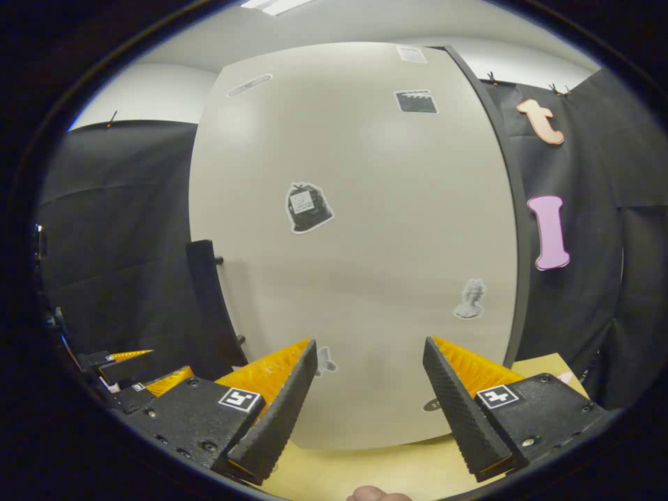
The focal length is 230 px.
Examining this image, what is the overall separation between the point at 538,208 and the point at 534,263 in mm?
232

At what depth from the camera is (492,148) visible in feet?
0.612

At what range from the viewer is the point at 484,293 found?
0.671 ft

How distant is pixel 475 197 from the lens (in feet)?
0.643

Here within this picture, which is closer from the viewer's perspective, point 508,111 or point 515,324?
point 515,324

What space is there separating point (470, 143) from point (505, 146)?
2.15 inches

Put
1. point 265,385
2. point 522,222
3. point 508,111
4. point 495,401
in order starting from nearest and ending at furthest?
point 495,401, point 265,385, point 522,222, point 508,111

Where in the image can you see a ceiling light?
(275, 5)

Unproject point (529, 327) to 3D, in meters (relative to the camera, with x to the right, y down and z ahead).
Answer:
(0.679, 0.312, 0.511)

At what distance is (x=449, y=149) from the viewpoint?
0.638 feet

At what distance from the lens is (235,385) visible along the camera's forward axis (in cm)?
8.0

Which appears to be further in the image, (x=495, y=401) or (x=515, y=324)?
(x=515, y=324)

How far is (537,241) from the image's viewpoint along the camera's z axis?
0.527m

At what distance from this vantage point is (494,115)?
0.179 meters

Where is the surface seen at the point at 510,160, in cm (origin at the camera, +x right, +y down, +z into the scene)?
(20.5, -12.7, 18.2)

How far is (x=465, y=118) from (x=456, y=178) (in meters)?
0.100

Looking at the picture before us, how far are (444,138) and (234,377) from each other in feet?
0.963

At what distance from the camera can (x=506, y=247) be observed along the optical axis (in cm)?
19.6
